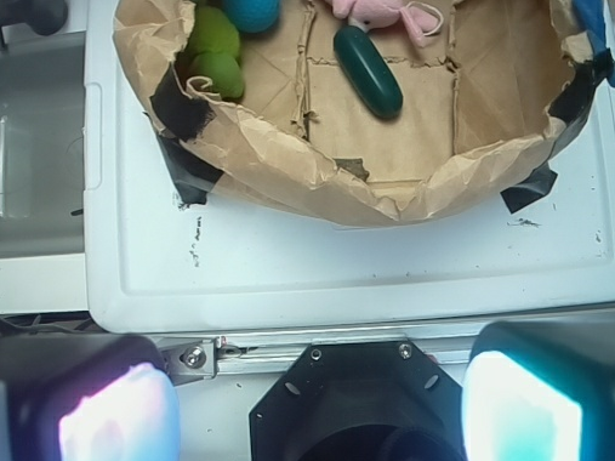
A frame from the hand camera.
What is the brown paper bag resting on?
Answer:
The brown paper bag is on a white plastic surface.
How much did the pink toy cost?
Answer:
Can't tell from the photo.
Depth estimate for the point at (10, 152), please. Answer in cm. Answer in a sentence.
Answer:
From the lens, the point at (10, 152) is about 38.0cm away.
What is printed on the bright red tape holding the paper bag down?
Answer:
The tape is black, not red.
